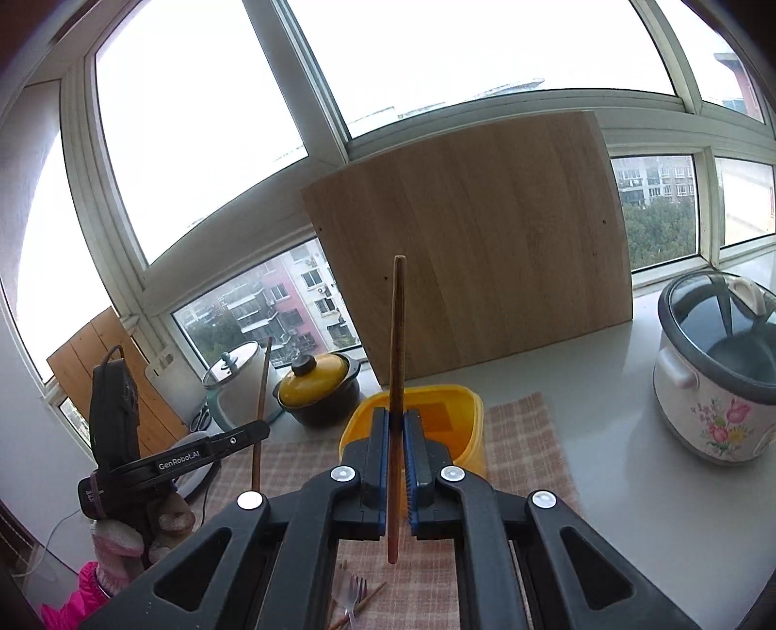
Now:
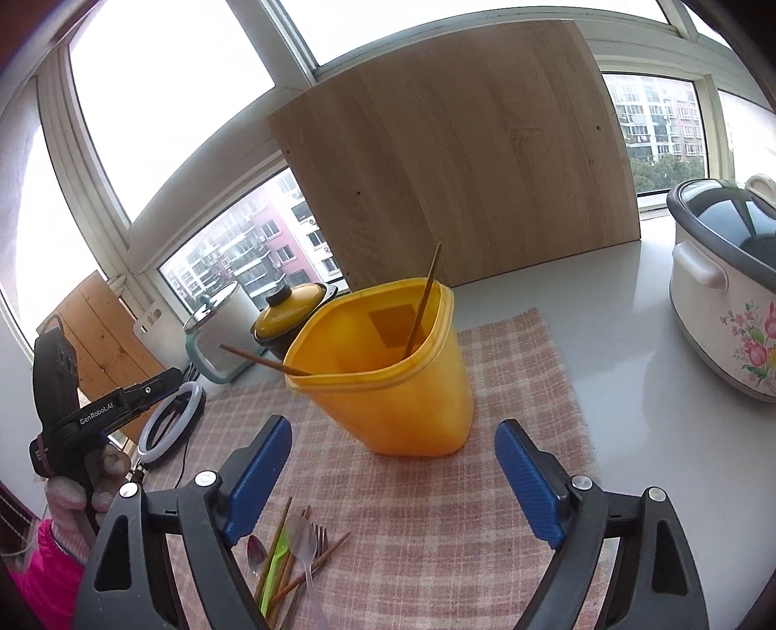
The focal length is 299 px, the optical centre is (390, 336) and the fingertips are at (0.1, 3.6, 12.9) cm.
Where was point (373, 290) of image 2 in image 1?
[411, 388]
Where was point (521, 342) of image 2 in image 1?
[526, 424]
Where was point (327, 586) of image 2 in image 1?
[367, 625]
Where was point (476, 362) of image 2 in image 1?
[488, 441]
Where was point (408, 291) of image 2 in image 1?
[441, 393]
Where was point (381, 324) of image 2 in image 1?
[417, 415]
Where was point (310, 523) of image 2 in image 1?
[349, 574]
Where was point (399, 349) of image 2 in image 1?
[431, 433]
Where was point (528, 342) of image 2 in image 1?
[531, 424]
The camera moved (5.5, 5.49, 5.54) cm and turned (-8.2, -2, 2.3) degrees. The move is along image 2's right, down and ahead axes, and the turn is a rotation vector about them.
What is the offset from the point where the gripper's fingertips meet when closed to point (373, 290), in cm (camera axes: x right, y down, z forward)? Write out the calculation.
In image 1: (411, 388)
Lens distortion: small
Corrected for the turn = (411, 388) rotated by (8.2, 2, -2.3) degrees = (422, 344)
Disparity in y = 344 − 290 = 54 px
Pixels from centre = 344 − 336 = 8 px
Depth = (focal length × move down − pixels from centre × move ahead) ÷ disparity = (299 × 5.49 − 8 × 5.54) ÷ 54 = (1641.51 − 44.32) ÷ 54 = 1597.19 ÷ 54 = 29.6 cm
Right of the camera = (x − centre x) × depth ÷ focal length = (373 − 390) × 29.6 ÷ 299 = -1.7 cm
Down from the camera = (y − centre y) × depth ÷ focal length = (290 − 336) × 29.6 ÷ 299 = -4.6 cm
From the fingertips = (right, down, depth) − fingertips = (-1.7, -4.6, 29.6) − (0.1, 3.6, 12.9) = (-1.8, -8.2, 16.7) cm
Would closing now pinch that exact spot? no
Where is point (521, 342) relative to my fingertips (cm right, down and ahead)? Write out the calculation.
In image 1: (526, 424)
Lens distortion: too large to triangulate
Estimated depth ≈ 33.6 cm
Right of the camera ≈ 15.7 cm
Down from the camera ≈ 0.7 cm
From the fingertips = (right, down, depth) − fingertips = (15.7, 0.7, 33.6) − (0.1, 3.6, 12.9) = (15.6, -2.9, 20.7) cm
Would closing now pinch that exact spot? no
